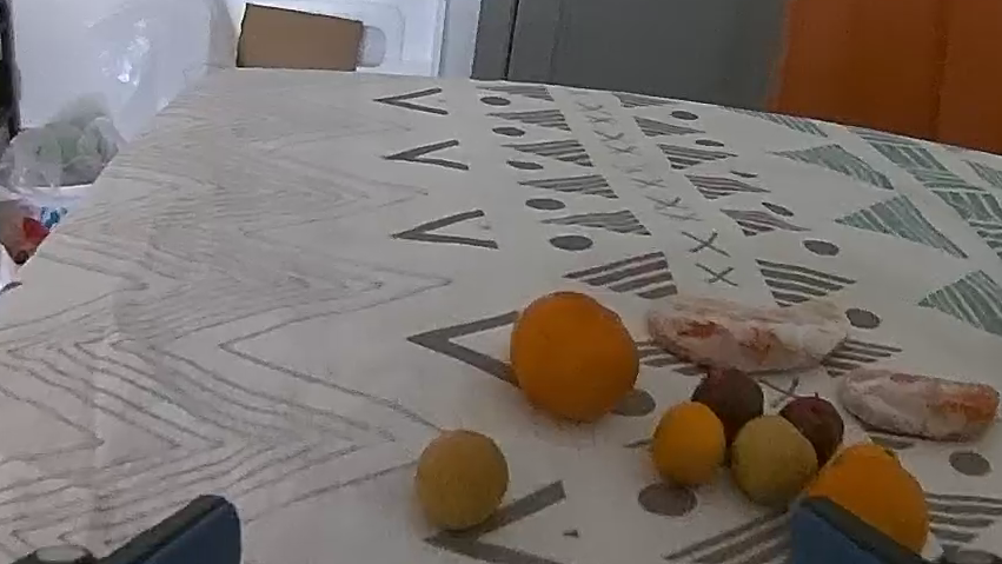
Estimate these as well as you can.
**Reading the picture like a line of English text, which of the large orange near x=575, y=353 or the small orange fruit near x=863, y=480 would you reach last?**
The small orange fruit

**Looking from the camera, should the label 'the small orange fruit near x=863, y=480 is on the right of the small yellow-brown fruit near x=687, y=449' be rejected?**
No

**After turning the image a quarter turn counterclockwise, would the large orange near x=575, y=353 sit above or below the yellow-green fruit near x=771, y=459?**
Below

**If the yellow-green fruit near x=771, y=459 were pushed a little toward the right edge of the frame, would it get farther from the centre?**
Yes

